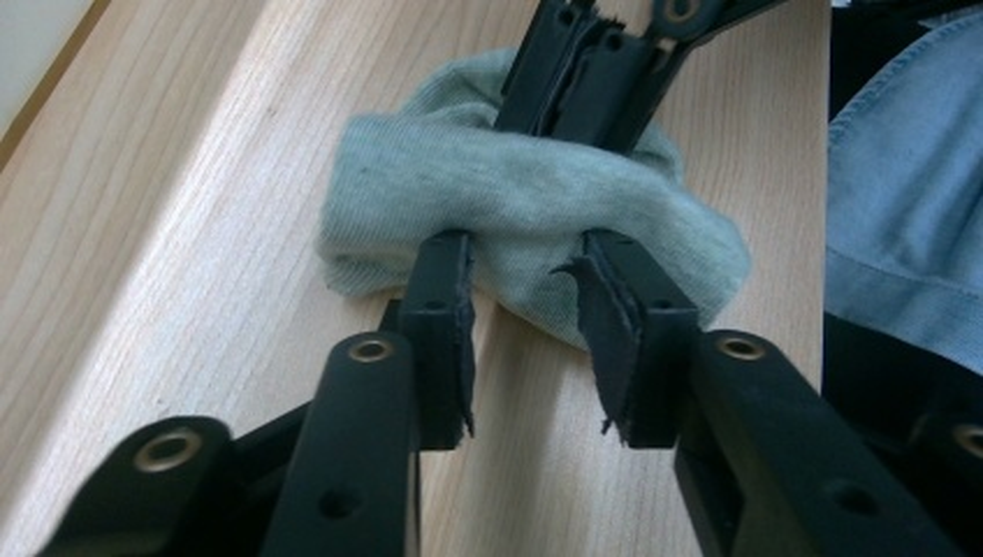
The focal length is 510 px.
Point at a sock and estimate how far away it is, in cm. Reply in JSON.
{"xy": [511, 193], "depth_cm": 8.7}
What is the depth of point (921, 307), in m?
0.191
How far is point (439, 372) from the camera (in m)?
0.075
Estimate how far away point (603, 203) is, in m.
0.088
